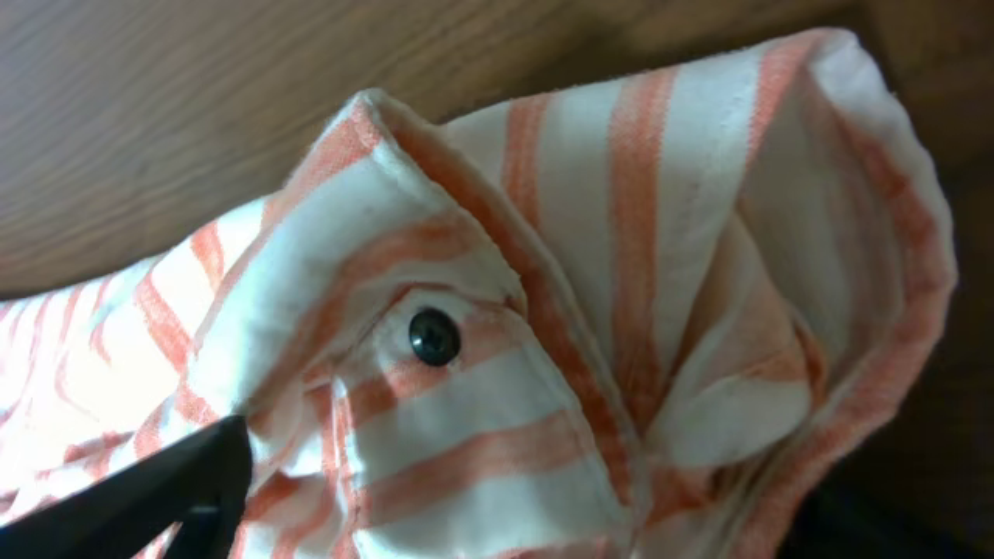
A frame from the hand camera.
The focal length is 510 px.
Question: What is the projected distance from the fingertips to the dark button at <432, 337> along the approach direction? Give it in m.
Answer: The dark button at <432, 337> is 0.008m ahead.

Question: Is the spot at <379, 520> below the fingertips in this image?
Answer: Yes.

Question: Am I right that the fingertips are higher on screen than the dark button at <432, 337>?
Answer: No.

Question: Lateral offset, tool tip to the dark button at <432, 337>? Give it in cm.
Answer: Maybe 1.1cm to the left.

